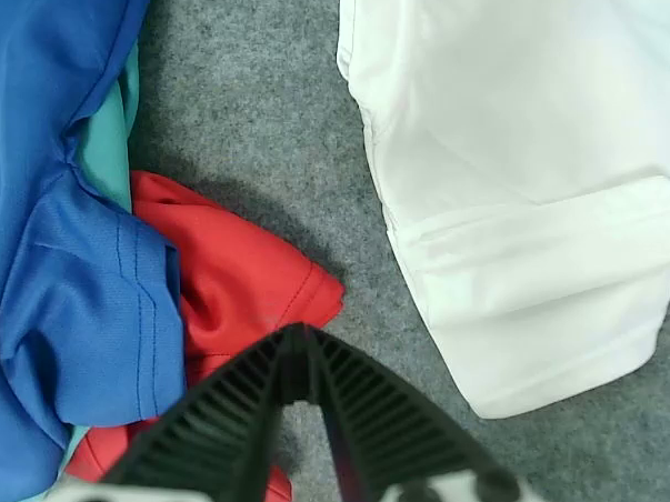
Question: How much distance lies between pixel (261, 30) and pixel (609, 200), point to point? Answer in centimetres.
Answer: 17.6 cm

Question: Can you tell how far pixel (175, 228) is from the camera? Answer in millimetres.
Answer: About 202 mm.

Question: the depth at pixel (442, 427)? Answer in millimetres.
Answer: 93 mm.

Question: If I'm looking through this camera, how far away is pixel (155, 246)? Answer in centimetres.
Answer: It's roughly 18.8 cm from the lens.

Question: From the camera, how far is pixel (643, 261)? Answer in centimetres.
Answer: It's roughly 23.0 cm from the lens.

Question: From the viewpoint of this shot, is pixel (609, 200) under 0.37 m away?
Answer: yes

